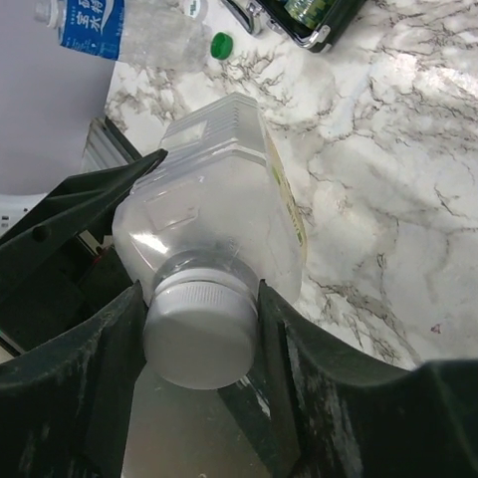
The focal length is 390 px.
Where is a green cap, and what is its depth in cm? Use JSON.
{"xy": [221, 45], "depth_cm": 47.8}
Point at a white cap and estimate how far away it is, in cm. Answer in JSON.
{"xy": [199, 333], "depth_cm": 12.5}
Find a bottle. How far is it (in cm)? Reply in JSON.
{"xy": [206, 226], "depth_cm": 15.6}
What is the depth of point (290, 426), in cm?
8.8
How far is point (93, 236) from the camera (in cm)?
27.0
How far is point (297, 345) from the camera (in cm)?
8.7
